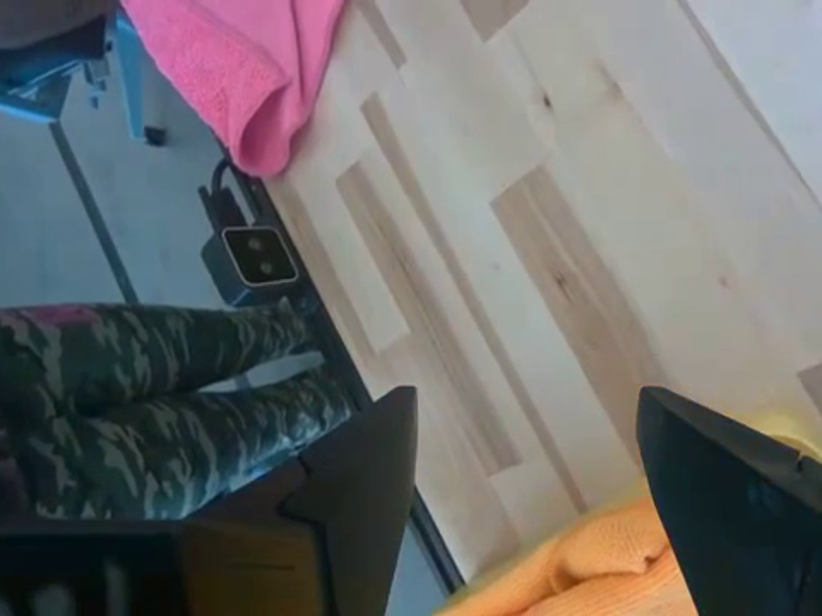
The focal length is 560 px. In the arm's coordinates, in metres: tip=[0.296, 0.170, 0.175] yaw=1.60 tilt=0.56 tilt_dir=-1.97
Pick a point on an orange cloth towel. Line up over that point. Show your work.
Orange cloth towel: pixel (603, 570)
Spot straight below the gripper: (685, 305)
Offset right in the image ≈ -0.024 m
Offset up in the image ≈ -0.123 m
Image right, in the arm's axes = (cos(yaw), sin(yaw)) = (cos(1.60), sin(1.60)) = (-0.029, 1.000)
Image up, in the arm's axes = (-sin(yaw), cos(yaw)) = (-1.000, -0.029)
Move = offset right · image right + offset up · image up = -0.024 · (-0.029, 1.000) + (-0.123) · (-1.000, -0.029) = (0.124, -0.020) m
Goal = tip + move = (0.296, 0.170) + (0.124, -0.020) = (0.420, 0.150) m
Length of the move = √(0.124² + (-0.020)²) = 0.126 m
Lined up before moving (within 0.02 m)? 0.126 ≥ 0.02, so no
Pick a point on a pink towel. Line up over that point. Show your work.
Pink towel: pixel (238, 50)
Spot straight below the gripper: (685, 305)
Offset right in the image ≈ -0.289 m
Offset up in the image ≈ 0.156 m
Image right, in the arm's axes = (cos(yaw), sin(yaw)) = (cos(1.60), sin(1.60)) = (-0.029, 1.000)
Image up, in the arm's axes = (-sin(yaw), cos(yaw)) = (-1.000, -0.029)
Move = offset right · image right + offset up · image up = -0.289 · (-0.029, 1.000) + 0.156 · (-1.000, -0.029) = (-0.148, -0.294) m
Goal = tip + move = (0.296, 0.170) + (-0.148, -0.294) = (0.148, -0.124) m
Length of the move = √((-0.148)² + (-0.294)²) = 0.329 m
Lined up before moving (within 0.02 m)? 0.329 ≥ 0.02, so no
